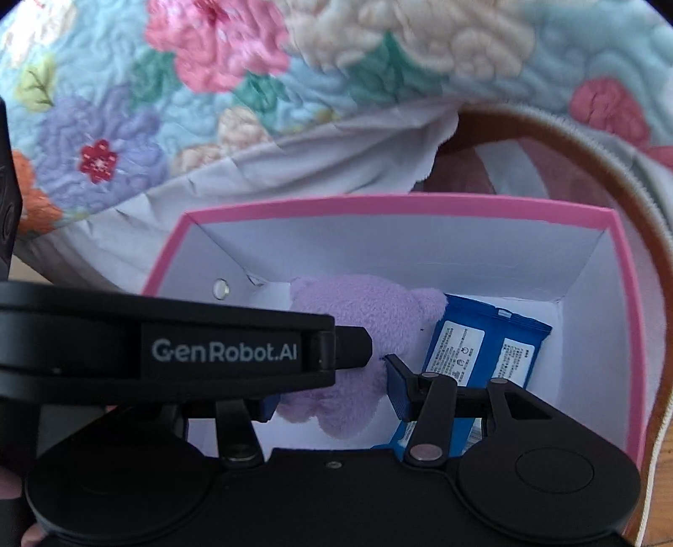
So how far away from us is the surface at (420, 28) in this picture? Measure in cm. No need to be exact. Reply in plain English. The estimated depth of the surface at (420, 28) from the camera is 10 centimeters.
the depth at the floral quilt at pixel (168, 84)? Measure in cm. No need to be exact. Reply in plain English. The floral quilt at pixel (168, 84) is at a depth of 19 centimeters.
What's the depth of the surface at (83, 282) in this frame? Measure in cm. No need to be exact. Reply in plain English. In camera coordinates, the surface at (83, 282) has a depth of 36 centimeters.
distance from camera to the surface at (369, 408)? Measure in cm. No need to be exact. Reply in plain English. Measured from the camera, the surface at (369, 408) is 13 centimeters away.
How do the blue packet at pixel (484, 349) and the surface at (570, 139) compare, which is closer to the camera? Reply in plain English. In the depth comparison of the blue packet at pixel (484, 349) and the surface at (570, 139), the closer one is the surface at (570, 139).
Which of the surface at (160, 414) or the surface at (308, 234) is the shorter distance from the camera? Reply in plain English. Between the surface at (160, 414) and the surface at (308, 234), the one more in the foreground is the surface at (160, 414).
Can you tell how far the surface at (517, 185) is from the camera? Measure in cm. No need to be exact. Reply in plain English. In camera coordinates, the surface at (517, 185) has a depth of 20 centimeters.
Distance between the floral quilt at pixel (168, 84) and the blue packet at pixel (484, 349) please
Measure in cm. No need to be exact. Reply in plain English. The floral quilt at pixel (168, 84) and the blue packet at pixel (484, 349) sit about 31 centimeters from each other.
